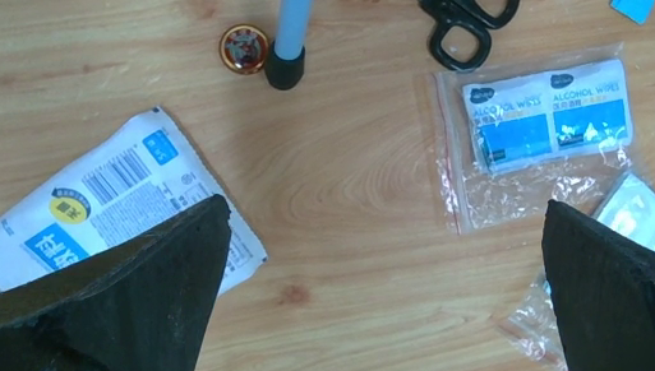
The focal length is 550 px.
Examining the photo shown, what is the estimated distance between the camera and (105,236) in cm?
28.1

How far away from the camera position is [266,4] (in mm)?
290

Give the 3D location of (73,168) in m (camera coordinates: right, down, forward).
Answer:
(-0.120, -0.008, 0.277)

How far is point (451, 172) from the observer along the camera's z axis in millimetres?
305

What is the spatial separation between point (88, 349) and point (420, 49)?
0.824 ft

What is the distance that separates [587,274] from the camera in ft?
0.37

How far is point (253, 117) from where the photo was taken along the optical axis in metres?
0.30

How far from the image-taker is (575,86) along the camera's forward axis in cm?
30.0

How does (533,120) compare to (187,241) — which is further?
(533,120)

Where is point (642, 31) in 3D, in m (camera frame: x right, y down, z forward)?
(0.190, -0.093, 0.309)

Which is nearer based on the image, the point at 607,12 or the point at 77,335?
the point at 77,335

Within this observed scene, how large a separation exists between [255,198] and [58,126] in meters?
0.10

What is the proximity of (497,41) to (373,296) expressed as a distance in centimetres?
16.1

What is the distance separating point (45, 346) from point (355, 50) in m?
0.25

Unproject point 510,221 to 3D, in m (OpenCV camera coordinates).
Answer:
(0.105, 0.021, 0.309)

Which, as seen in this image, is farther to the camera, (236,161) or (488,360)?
(488,360)

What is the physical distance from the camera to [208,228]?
13.7cm

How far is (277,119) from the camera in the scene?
29.8 centimetres

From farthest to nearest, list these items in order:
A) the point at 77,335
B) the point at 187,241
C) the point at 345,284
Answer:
the point at 345,284, the point at 187,241, the point at 77,335

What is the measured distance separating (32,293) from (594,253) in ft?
0.33

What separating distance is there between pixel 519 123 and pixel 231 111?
15.7cm

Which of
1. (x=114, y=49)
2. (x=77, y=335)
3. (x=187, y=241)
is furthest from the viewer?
(x=114, y=49)

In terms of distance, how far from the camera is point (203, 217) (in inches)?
5.24
